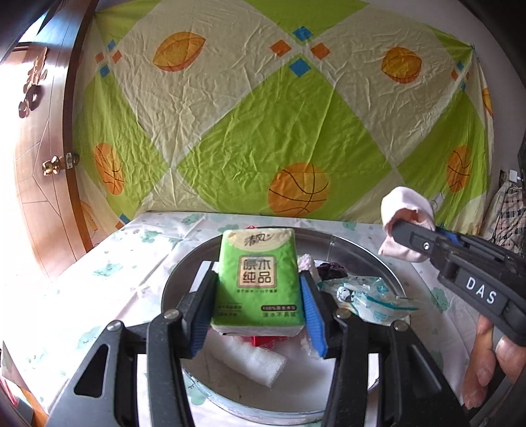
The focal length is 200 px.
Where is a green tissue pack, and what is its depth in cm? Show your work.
Pixel: (258, 292)
Opposite edges: (218, 281), (299, 282)
Apparent size = sqrt((299 - 218)^2 + (282 - 281)^2) = 81 px
Actual size: about 4.6 cm
Distance = focal length * actual size / apparent size = 200 * 4.6 / 81 = 11.4 cm
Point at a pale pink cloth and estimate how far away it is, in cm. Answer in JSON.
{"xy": [404, 203], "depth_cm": 11.8}
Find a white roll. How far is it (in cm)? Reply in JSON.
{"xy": [262, 365], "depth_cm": 14.1}
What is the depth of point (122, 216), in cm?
57.8
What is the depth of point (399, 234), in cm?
12.7
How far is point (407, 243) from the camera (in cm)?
11.9
